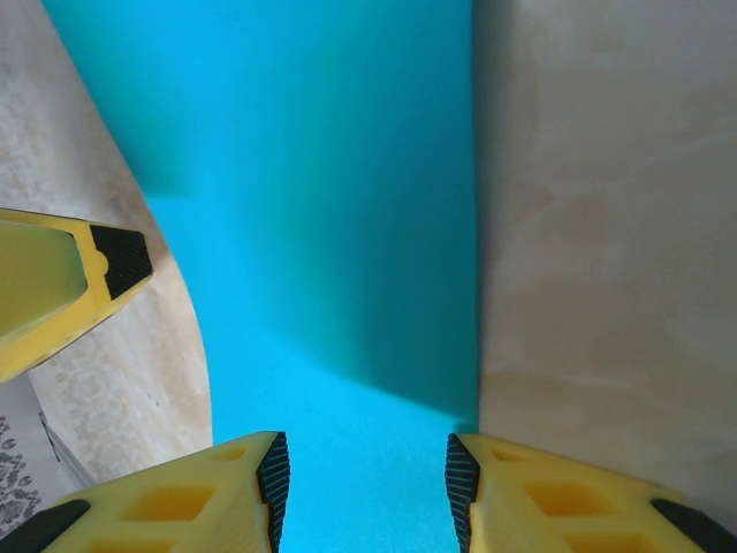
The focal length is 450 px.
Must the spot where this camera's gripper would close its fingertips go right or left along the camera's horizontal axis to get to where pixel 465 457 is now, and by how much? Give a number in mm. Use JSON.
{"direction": "right", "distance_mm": 17}

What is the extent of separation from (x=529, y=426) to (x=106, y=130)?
167 millimetres

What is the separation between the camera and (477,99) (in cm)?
6.7

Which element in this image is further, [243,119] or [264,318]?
[264,318]

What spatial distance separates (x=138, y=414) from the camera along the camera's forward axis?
257mm

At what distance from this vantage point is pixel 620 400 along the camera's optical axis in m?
0.067

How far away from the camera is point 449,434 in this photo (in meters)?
0.091

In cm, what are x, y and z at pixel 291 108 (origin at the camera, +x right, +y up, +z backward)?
(-1.6, 3.5, -9.2)

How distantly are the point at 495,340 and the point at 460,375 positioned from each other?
0.011 meters

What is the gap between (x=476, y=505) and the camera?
7.9 centimetres

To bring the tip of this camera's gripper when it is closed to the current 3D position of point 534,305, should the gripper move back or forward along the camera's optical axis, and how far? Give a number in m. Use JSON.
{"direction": "back", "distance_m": 0.022}

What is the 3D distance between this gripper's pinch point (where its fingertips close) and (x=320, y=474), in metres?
0.046

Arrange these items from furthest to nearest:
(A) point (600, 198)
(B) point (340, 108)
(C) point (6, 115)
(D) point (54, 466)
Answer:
(D) point (54, 466)
(C) point (6, 115)
(B) point (340, 108)
(A) point (600, 198)

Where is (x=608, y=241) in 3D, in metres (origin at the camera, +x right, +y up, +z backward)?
(0.033, 0.005, -0.061)

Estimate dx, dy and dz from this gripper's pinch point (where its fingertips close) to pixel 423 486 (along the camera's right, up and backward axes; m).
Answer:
(0.012, -0.011, -0.009)

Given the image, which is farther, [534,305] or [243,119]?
[243,119]

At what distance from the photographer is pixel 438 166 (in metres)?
0.074

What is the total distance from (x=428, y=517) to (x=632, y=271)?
75mm

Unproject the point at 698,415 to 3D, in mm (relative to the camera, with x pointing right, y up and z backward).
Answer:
(45, -18, -61)

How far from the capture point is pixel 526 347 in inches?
2.95

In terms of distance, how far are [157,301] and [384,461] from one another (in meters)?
0.118

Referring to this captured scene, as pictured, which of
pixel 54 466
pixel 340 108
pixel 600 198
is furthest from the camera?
pixel 54 466

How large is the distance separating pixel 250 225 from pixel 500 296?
6.8cm

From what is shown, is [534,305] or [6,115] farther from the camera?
[6,115]

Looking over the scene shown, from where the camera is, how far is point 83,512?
61mm

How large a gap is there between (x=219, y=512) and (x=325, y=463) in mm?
70

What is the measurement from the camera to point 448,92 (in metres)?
0.069
